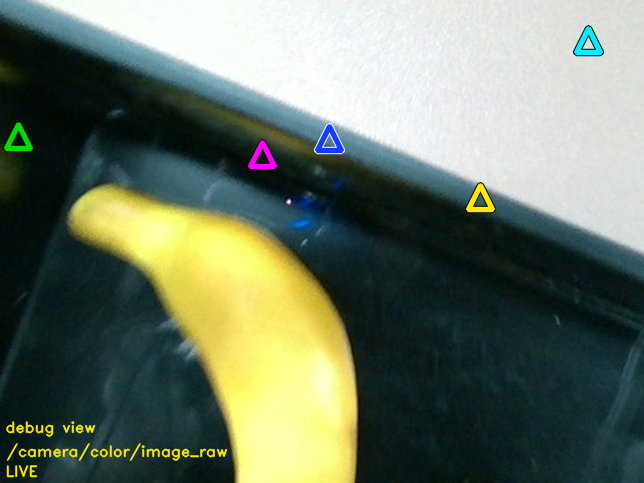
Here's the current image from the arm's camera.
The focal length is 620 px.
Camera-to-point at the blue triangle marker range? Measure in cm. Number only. 9.9
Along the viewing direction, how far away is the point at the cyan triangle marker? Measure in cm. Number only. 18.7
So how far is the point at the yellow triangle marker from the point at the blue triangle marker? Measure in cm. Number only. 2.6
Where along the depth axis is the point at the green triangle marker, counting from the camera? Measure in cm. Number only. 16.3
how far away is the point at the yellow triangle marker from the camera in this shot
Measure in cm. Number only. 9.9
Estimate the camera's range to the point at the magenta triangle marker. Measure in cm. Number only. 15.6
